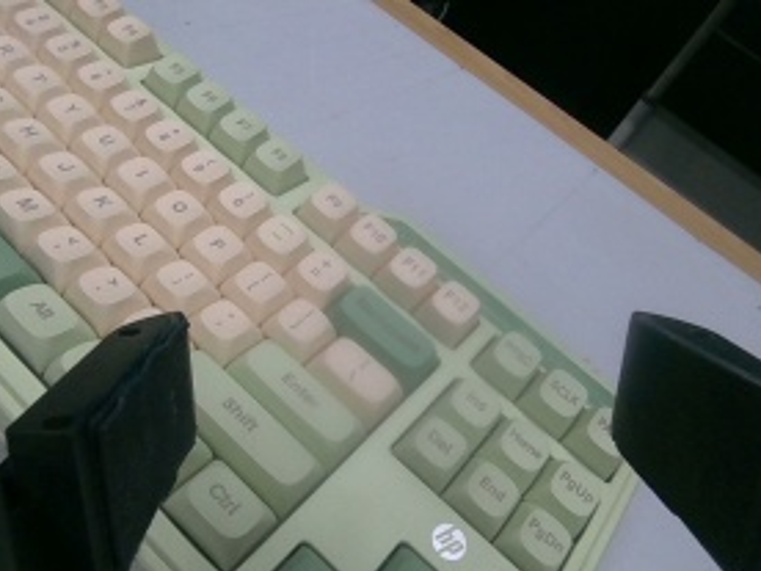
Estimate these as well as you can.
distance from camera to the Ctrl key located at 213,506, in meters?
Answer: ~0.142 meters
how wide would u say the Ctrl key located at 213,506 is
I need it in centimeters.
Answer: ~2.2 centimeters
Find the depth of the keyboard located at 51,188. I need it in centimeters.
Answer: ~18.7 centimeters
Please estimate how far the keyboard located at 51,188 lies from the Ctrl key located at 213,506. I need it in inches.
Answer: ~4.5 inches
